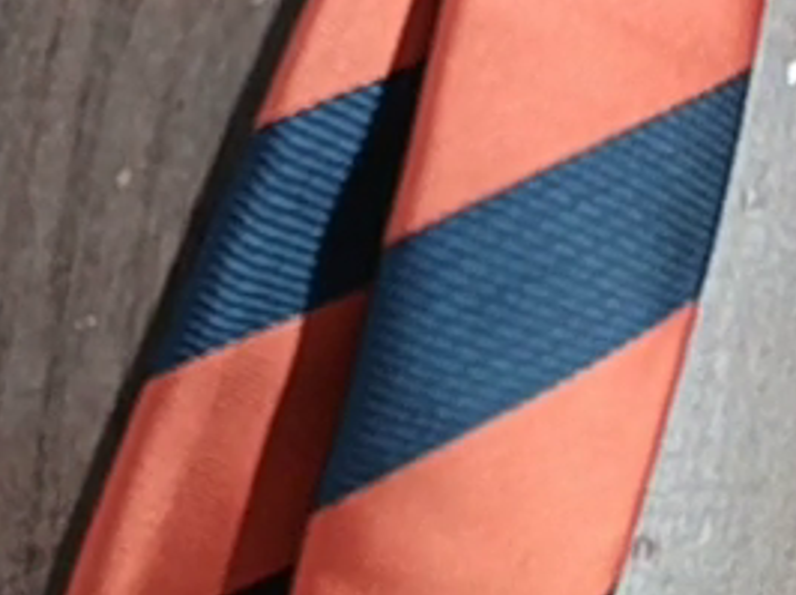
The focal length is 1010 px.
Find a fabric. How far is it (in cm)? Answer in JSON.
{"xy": [351, 557], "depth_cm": 9.1}
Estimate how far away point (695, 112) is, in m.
0.100
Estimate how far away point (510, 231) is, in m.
0.094
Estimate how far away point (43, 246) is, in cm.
9.7
